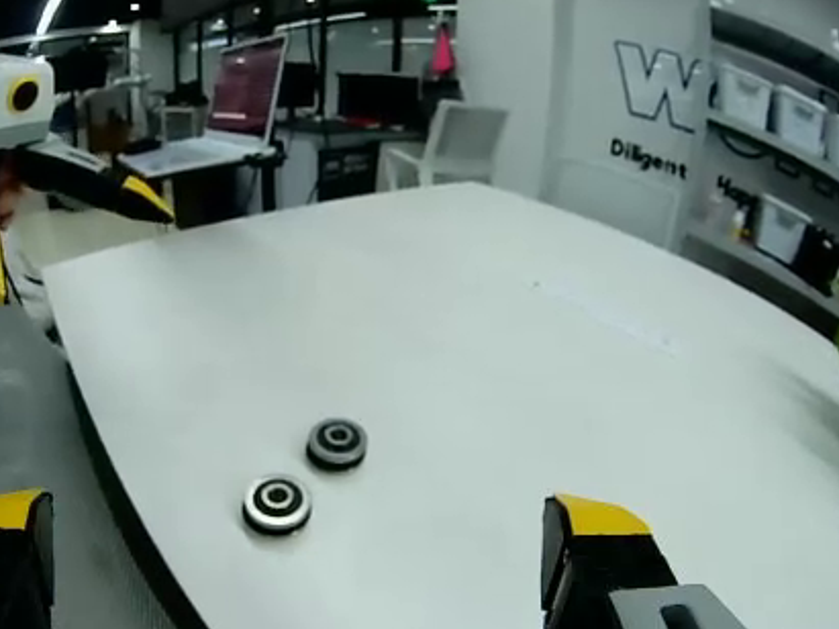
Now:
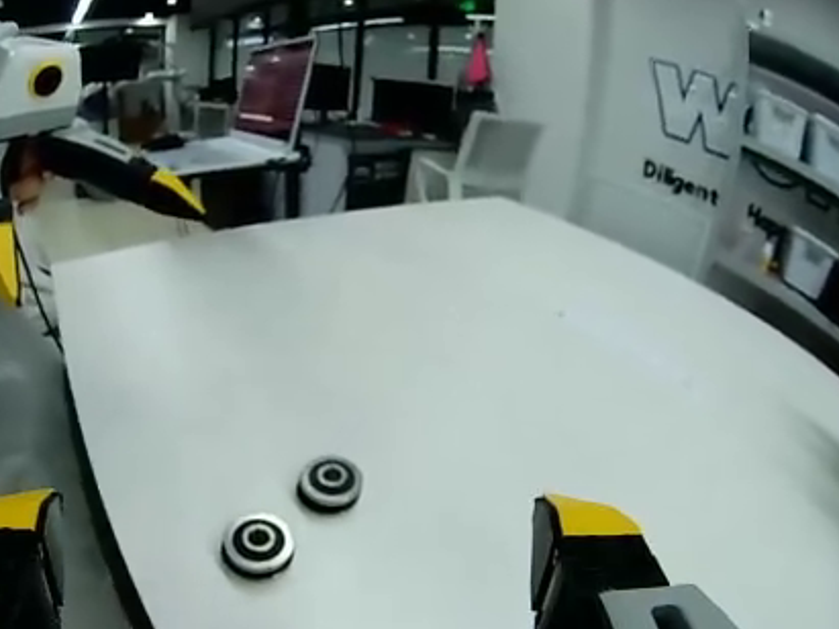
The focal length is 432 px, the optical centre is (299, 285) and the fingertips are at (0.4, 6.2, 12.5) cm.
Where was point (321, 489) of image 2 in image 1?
[329, 447]
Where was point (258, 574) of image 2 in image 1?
[278, 531]
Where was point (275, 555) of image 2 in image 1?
[293, 511]
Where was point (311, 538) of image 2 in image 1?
[323, 495]
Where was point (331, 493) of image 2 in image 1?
[338, 451]
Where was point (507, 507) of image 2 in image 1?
[504, 464]
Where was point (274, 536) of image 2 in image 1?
[292, 493]
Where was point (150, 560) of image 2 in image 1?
[174, 529]
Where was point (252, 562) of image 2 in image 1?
[272, 519]
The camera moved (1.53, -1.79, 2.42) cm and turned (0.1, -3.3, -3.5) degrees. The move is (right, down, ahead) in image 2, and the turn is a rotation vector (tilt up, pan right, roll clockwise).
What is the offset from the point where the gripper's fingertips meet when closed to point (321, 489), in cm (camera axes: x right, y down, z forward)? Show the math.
Same point in image 1: (329, 447)
Lens distortion: too large to triangulate
Depth by eye ≈ 25.8 cm
Right of the camera ≈ 1.4 cm
Down from the camera ≈ 13.2 cm
Offset = (right, down, depth) - fingertips = (1.4, 13.2, 25.8) - (0.4, 6.2, 12.5) = (1.0, 7.0, 13.3) cm
Is that point where the fingertips would close? no
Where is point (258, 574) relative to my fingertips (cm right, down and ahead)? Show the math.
Same point in image 1: (278, 531)
Lens distortion: too large to triangulate
Depth by eye ≈ 20.9 cm
Right of the camera ≈ -2.4 cm
Down from the camera ≈ 16.7 cm
Offset = (right, down, depth) - fingertips = (-2.4, 16.7, 20.9) - (0.4, 6.2, 12.5) = (-2.8, 10.5, 8.4) cm
Is that point where the fingertips would close? no
